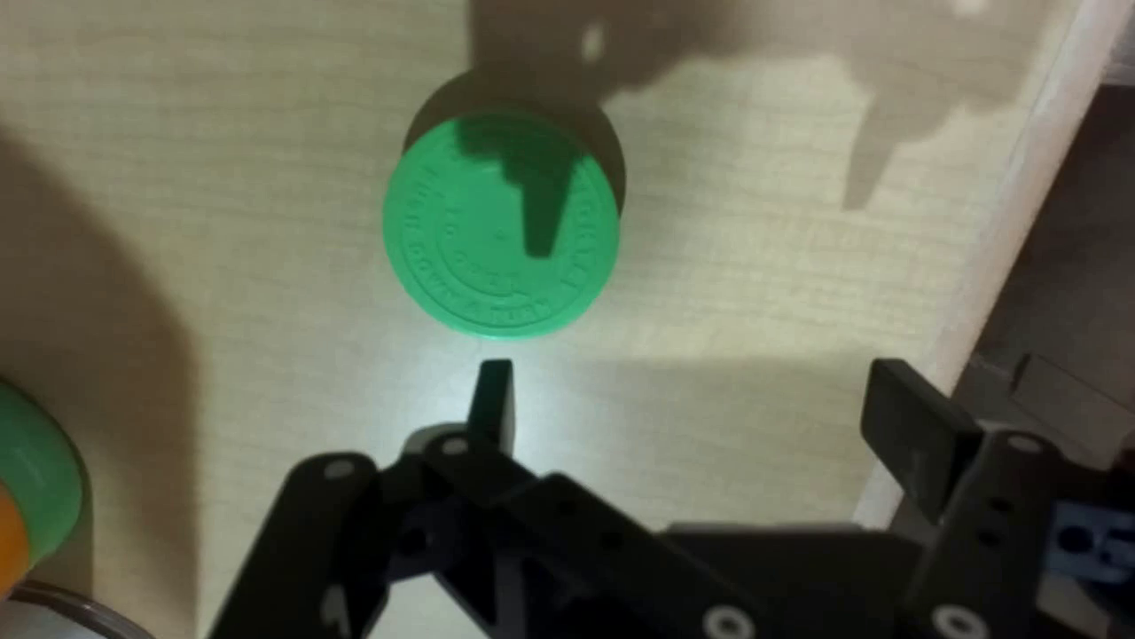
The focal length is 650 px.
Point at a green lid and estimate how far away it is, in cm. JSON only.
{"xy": [501, 226], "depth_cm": 19.4}
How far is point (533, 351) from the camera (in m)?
0.23
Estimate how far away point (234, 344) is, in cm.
22.5
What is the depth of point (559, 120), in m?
0.20
